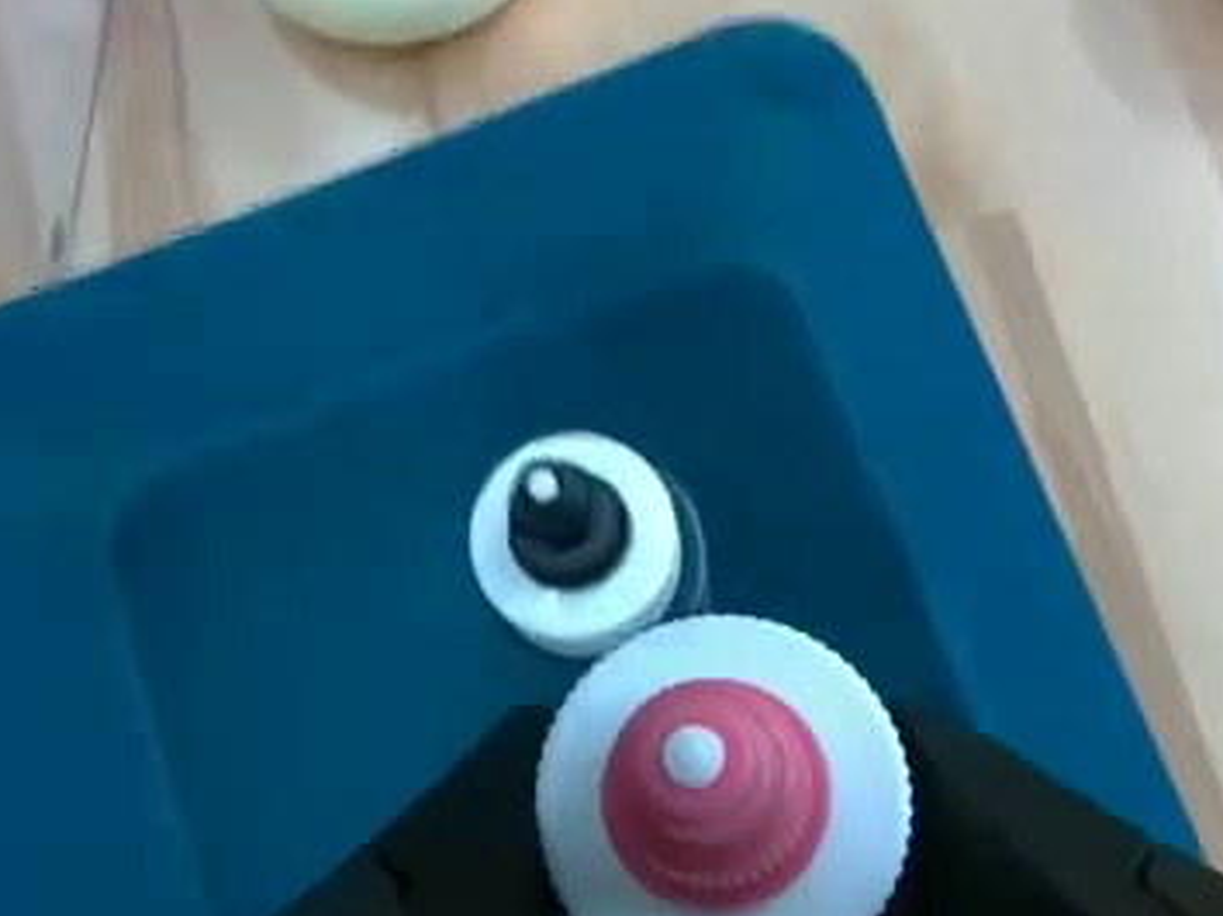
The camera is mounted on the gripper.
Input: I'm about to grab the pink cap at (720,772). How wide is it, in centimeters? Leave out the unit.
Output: 1.6
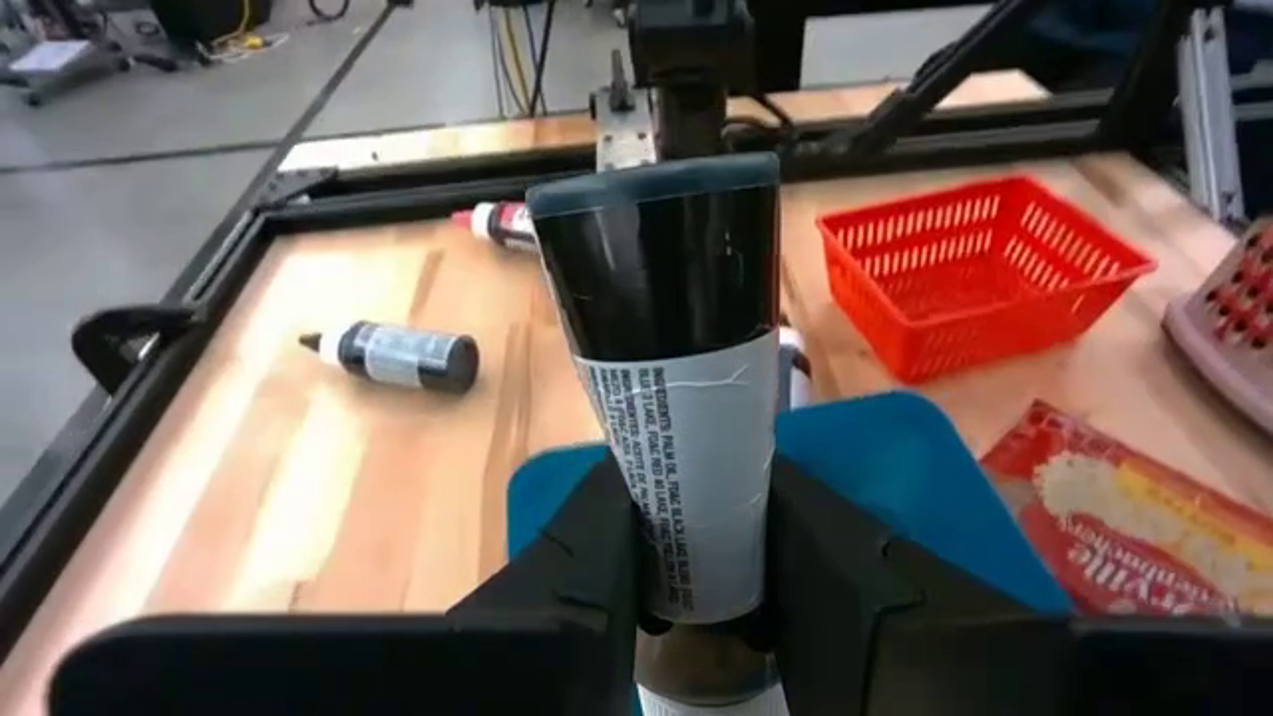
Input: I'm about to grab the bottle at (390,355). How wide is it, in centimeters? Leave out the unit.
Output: 3.5
